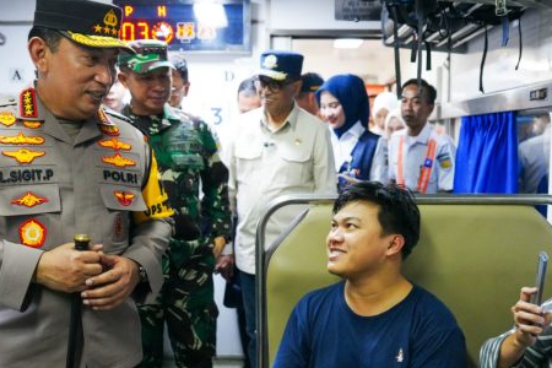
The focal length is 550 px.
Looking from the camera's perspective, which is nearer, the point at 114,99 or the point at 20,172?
the point at 20,172

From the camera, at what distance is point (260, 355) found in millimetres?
2042

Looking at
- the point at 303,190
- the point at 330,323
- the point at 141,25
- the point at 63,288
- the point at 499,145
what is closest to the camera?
the point at 63,288

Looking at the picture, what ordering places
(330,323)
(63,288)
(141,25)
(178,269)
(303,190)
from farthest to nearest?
(141,25)
(303,190)
(178,269)
(330,323)
(63,288)

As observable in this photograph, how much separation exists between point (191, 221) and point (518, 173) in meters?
2.39

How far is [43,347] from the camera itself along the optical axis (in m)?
1.59

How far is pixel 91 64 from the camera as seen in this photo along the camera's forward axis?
169cm

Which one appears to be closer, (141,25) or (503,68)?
(503,68)

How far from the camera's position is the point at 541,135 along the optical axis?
3870mm

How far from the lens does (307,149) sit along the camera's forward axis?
321 cm

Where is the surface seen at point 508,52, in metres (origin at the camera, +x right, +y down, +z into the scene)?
(1.61, -0.91, 3.86)

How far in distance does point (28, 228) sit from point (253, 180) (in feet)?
5.84

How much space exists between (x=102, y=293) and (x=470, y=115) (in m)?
3.71

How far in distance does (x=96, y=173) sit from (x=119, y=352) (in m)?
0.58

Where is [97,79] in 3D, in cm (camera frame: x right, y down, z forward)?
(-55, -32, 170)

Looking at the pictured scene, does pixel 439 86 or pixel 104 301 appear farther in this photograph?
pixel 439 86

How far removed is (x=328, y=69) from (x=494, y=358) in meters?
9.44

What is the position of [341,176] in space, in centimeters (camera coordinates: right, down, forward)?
(46, -5, 389)

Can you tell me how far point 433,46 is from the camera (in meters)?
4.33

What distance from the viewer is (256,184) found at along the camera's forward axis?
3269mm

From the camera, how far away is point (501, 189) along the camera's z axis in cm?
397

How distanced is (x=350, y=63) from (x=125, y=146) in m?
9.63

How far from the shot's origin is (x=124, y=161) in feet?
5.98
